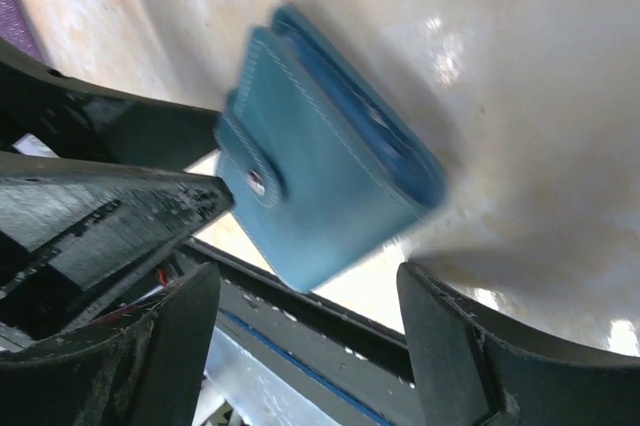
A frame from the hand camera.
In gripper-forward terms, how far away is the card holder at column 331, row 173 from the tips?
0.007 metres
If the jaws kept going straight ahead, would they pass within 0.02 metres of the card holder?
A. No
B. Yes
A. No
